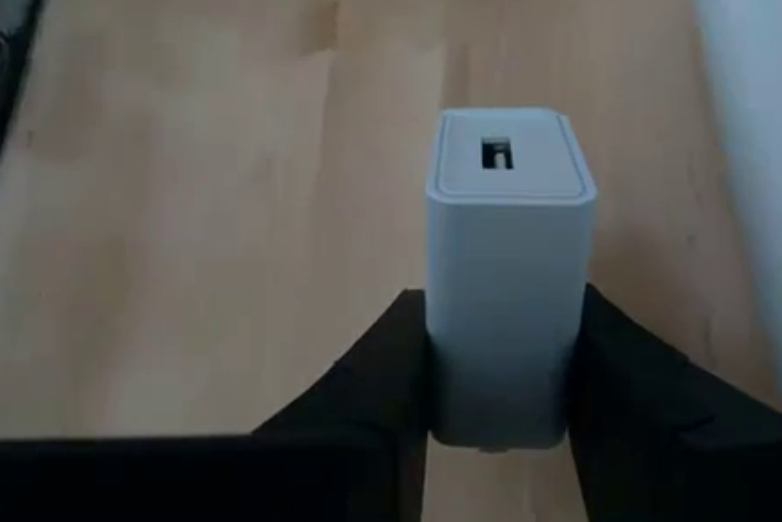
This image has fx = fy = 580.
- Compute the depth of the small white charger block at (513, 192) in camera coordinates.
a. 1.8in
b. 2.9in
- b.
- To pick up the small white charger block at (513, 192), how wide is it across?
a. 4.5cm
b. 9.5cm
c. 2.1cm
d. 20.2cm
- c.
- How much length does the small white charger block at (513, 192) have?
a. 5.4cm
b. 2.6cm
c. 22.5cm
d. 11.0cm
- a.
